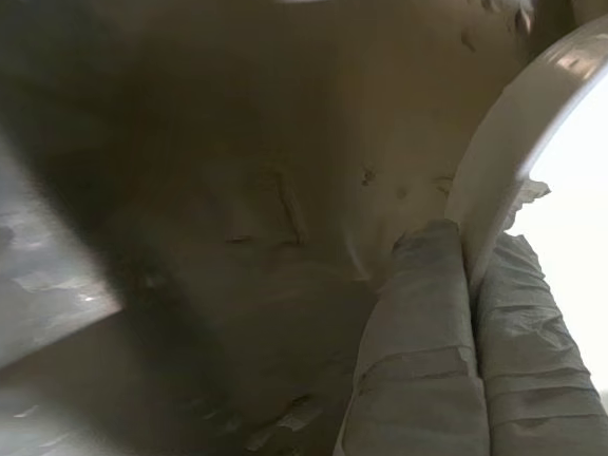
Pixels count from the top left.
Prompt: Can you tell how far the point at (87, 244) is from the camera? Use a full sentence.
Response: Along the camera's viewing axis, the point at (87, 244) is 17.9 cm out.

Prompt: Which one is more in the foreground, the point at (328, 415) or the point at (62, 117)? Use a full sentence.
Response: The nearer to the camera, of the point at (328, 415) and the point at (62, 117), is the point at (62, 117).

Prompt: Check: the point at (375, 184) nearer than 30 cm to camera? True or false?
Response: true

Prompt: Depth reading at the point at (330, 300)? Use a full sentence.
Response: The z-distance from the camera to the point at (330, 300) is 21.5 cm.

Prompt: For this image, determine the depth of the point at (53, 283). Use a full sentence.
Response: The range from the camera to the point at (53, 283) is 17.8 cm.

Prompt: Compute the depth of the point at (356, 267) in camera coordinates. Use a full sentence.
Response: The range from the camera to the point at (356, 267) is 21.5 cm.

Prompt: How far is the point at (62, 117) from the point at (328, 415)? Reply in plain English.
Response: Straight-line distance, the point at (62, 117) to the point at (328, 415): 12.1 cm.

